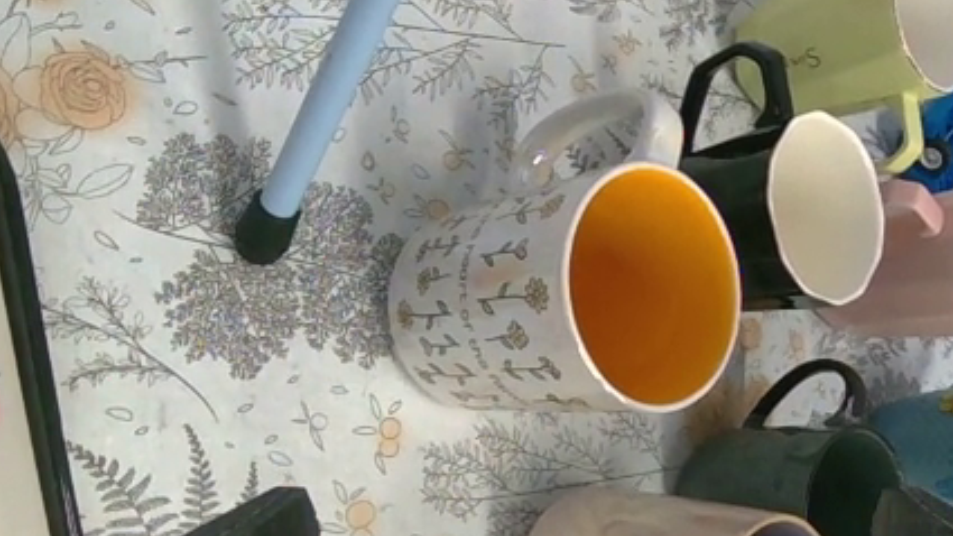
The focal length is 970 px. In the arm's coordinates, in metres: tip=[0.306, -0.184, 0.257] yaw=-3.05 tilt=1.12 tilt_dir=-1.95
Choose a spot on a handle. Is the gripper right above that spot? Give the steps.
Handle: pixel (579, 117)
Where the gripper would land: (119, 462)
Gap right in the image ≈ 0.153 m
Gap up in the image ≈ 0.139 m
Image right, in the arm's axes = (cos(yaw), sin(yaw)) = (cos(-3.05), sin(-3.05)) = (-0.996, -0.091)
Image up, in the arm's axes = (-sin(yaw), cos(yaw)) = (0.091, -0.996)
Move = gap right * image right + gap up * image up = 0.153 * (-0.996, -0.091) + 0.139 * (0.091, -0.996) = (-0.140, -0.152) m
New position = tip + move = (0.306, -0.184) + (-0.140, -0.152) = (0.166, -0.336) m
Length of the move = sqrt((-0.140)^2 + (-0.152)^2) = 0.207 m
Lined up (within 0.02 m)? 0.207 >= 0.02, so no
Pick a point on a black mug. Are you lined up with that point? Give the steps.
Black mug: pixel (790, 182)
Where the gripper would land: (119, 462)
Gap right in the image ≈ 0.225 m
Gap up in the image ≈ 0.115 m
Image right, in the arm's axes = (cos(yaw), sin(yaw)) = (cos(-3.05), sin(-3.05)) = (-0.996, -0.091)
Image up, in the arm's axes = (-sin(yaw), cos(yaw)) = (0.091, -0.996)
Move = gap right * image right + gap up * image up = 0.225 * (-0.996, -0.091) + 0.115 * (0.091, -0.996) = (-0.214, -0.135) m
New position = tip + move = (0.306, -0.184) + (-0.214, -0.135) = (0.092, -0.319) m
Length of the move = sqrt((-0.214)^2 + (-0.135)^2) = 0.253 m
Lined up (within 0.02 m)? 0.253 >= 0.02, so no
